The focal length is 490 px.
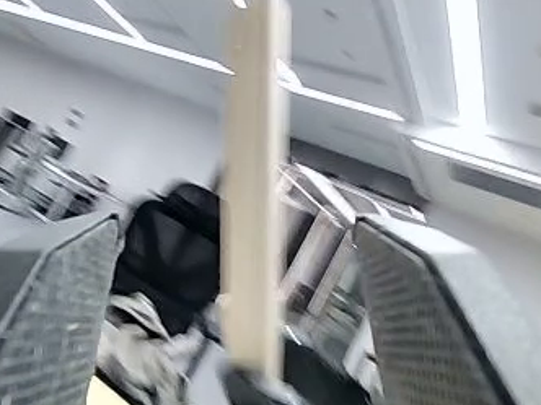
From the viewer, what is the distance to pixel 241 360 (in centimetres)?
18.5

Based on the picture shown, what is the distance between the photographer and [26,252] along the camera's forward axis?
70mm

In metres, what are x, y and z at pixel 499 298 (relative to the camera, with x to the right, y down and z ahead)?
(0.030, 0.013, 0.067)

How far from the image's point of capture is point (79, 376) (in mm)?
79

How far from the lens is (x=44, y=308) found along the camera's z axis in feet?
0.215

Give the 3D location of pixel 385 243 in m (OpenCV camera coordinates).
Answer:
(0.019, 0.007, 0.084)

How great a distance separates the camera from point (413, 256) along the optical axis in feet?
0.245

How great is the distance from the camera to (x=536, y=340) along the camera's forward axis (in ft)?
0.205

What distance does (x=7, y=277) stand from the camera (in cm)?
6.4

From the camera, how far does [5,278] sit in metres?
0.064

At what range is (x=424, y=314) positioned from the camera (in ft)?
0.229

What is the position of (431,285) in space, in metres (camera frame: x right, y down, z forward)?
(0.022, 0.011, 0.068)
